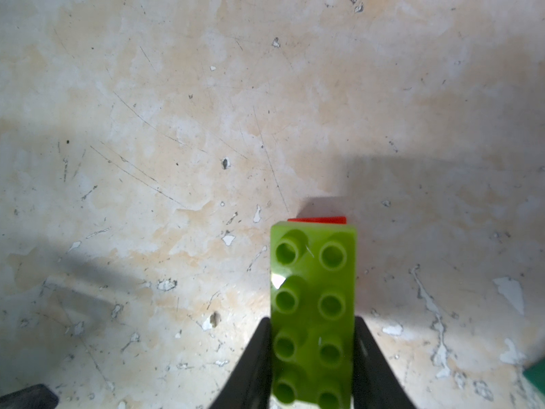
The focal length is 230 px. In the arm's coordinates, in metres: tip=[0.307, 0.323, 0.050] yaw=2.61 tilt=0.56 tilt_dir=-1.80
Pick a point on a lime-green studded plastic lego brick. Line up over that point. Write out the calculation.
Lime-green studded plastic lego brick: at (312, 249)
Spot straight below the gripper: (306, 330)
Error right in the picture ≈ 0.005 m
Error up in the picture ≈ 0.033 m
Picture right, in the arm's axes = (cos(yaw), sin(yaw)) = (cos(2.61), sin(2.61)) = (-0.862, 0.507)
Picture up, in the arm's axes = (-sin(yaw), cos(yaw)) = (-0.507, -0.862)
Move = error right × picture right + error up × picture up = 0.005 × (-0.862, 0.507) + 0.033 × (-0.507, -0.862) = (-0.021, -0.026) m
Target = tip + move = (0.307, 0.323) + (-0.021, -0.026) = (0.286, 0.297) m
Distance to move = √((-0.021)² + (-0.026)²) = 0.033 m
Already lined up (within 0.02 m)? 0.033 ≥ 0.02, so no
